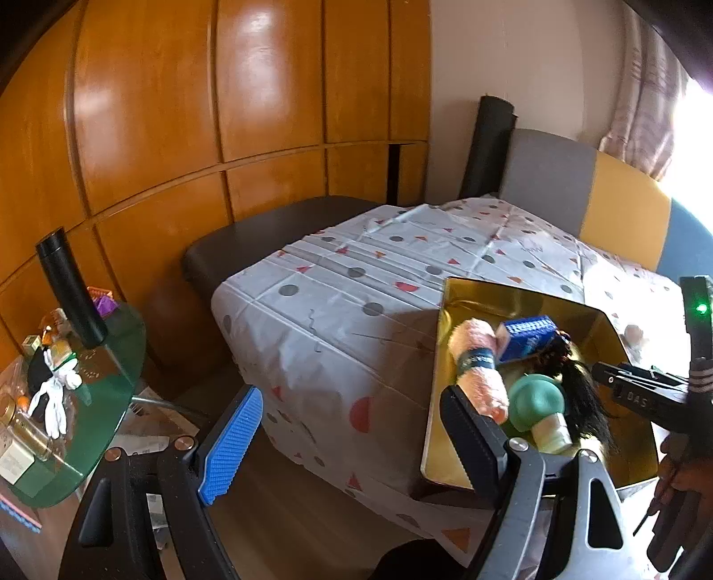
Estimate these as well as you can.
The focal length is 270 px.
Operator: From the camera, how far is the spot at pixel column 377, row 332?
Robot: 34.7 centimeters
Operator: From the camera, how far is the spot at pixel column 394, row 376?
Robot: 29.0 centimeters
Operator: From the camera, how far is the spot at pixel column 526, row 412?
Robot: 21.2 centimeters
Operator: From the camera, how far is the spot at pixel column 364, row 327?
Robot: 35.4 centimeters
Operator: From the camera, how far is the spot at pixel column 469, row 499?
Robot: 15.6 centimeters
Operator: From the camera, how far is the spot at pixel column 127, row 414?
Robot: 49.9 centimeters
